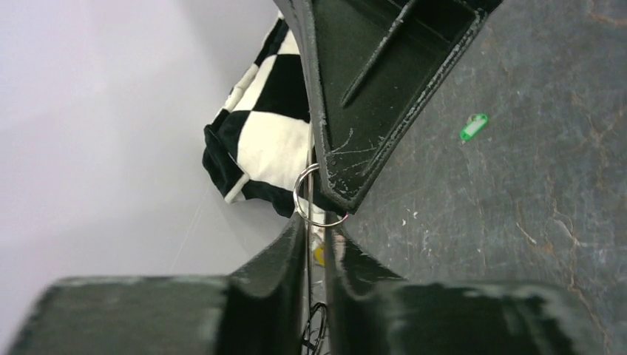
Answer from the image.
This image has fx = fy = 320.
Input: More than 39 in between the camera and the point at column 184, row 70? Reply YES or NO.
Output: NO
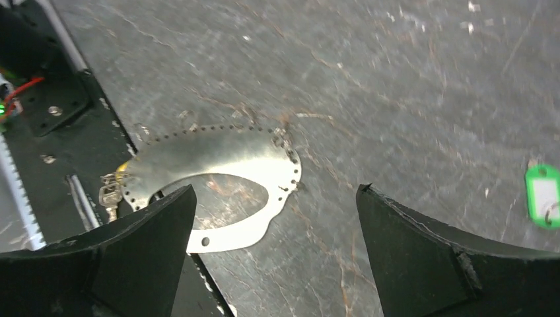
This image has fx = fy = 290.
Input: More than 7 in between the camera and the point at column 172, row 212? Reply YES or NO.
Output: NO
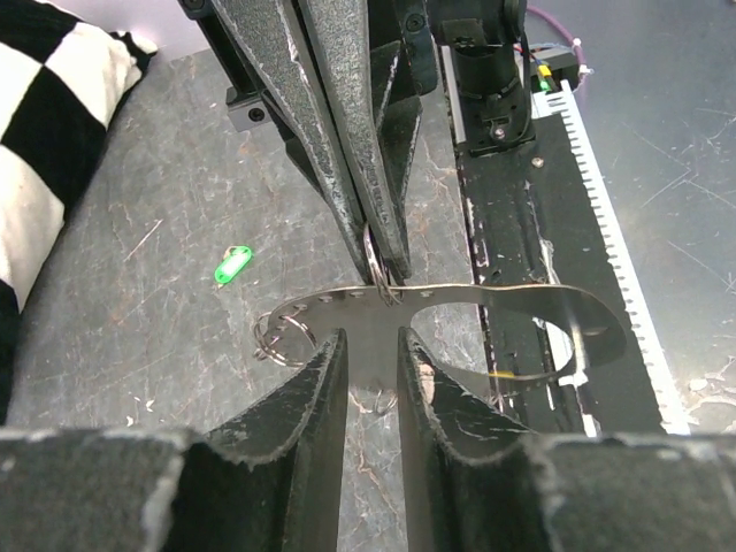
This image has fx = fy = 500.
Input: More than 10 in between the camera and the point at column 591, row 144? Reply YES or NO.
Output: YES
